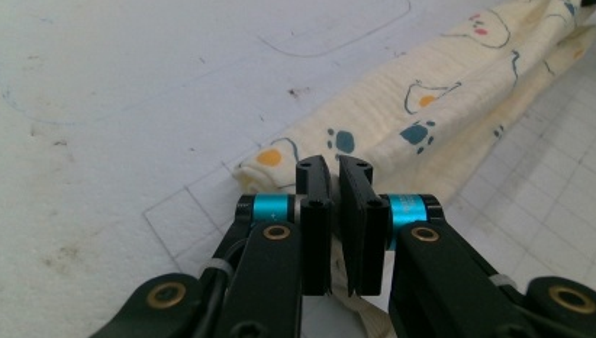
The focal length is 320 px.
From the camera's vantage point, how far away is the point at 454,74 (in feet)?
0.592

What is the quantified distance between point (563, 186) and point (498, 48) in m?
0.093

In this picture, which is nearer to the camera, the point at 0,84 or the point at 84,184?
the point at 84,184

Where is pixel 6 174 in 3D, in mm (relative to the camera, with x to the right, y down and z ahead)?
(-120, 2, 130)

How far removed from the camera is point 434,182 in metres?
0.145

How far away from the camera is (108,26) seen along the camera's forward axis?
0.630 feet

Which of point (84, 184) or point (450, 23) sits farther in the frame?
point (450, 23)

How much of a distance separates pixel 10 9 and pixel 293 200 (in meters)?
0.227

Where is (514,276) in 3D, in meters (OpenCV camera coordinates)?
(0.092, 0.046, 0.133)

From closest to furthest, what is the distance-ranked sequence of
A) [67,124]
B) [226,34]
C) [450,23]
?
[67,124] < [226,34] < [450,23]

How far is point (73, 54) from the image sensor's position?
0.175 metres

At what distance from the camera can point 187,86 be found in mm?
172

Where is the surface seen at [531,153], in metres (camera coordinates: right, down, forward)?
(0.133, -0.009, 0.176)

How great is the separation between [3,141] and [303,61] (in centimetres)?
15.5

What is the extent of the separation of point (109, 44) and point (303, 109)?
12.1 cm

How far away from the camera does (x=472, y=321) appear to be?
0.155 feet

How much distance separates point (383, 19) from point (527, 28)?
0.097 m

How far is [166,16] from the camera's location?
20.5 centimetres

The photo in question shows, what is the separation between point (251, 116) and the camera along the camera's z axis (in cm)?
16.5

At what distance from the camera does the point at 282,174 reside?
102mm

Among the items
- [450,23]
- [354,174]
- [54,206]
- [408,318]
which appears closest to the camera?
[408,318]

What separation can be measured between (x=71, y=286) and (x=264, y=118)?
0.107 m

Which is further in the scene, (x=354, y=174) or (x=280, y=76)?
(x=280, y=76)
